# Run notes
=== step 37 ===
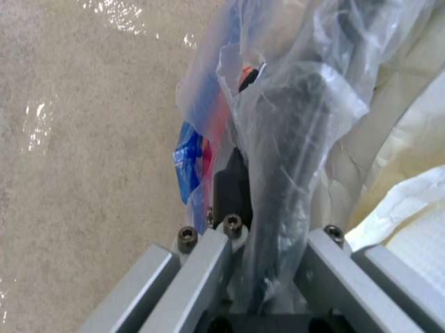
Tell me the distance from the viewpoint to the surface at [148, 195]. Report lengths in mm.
about 414 mm
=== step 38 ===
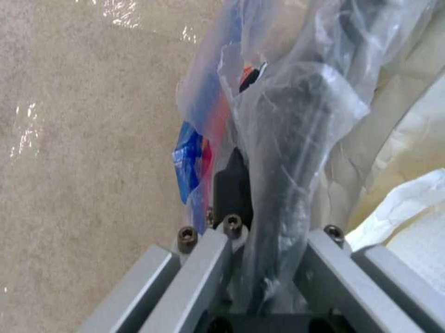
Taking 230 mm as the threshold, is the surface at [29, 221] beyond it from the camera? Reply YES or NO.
YES
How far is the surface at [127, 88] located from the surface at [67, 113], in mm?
about 102 mm
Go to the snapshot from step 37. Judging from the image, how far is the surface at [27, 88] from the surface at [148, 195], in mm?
about 250 mm
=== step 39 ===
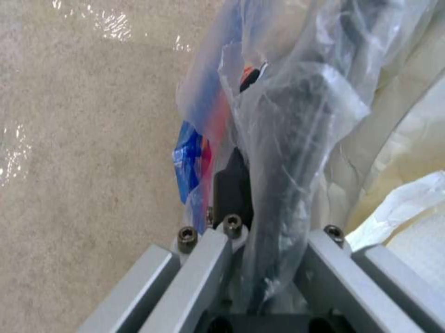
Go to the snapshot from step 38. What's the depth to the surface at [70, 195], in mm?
about 369 mm
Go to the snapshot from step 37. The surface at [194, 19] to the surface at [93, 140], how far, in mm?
about 263 mm
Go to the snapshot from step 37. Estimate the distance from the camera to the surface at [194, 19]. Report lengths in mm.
about 459 mm
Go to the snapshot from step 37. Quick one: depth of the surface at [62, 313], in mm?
about 368 mm
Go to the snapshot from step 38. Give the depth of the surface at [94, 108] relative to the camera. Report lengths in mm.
about 387 mm
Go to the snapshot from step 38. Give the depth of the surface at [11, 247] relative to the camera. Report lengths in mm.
about 348 mm
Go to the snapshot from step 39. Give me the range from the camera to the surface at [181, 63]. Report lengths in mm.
about 414 mm
